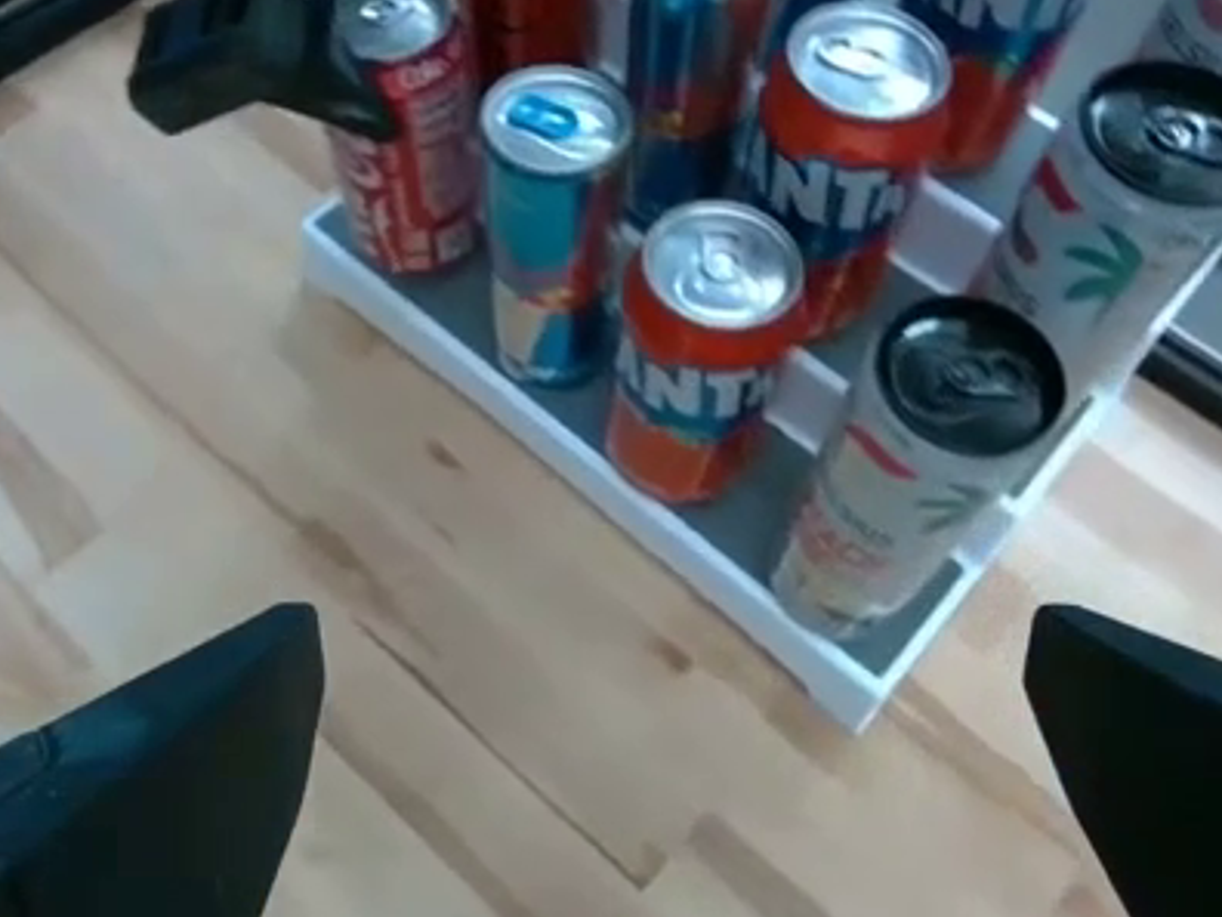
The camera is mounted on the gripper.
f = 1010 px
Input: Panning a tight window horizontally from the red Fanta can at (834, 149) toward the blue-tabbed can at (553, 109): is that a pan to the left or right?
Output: Left.
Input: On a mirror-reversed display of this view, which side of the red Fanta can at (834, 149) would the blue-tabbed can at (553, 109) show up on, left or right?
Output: Right.
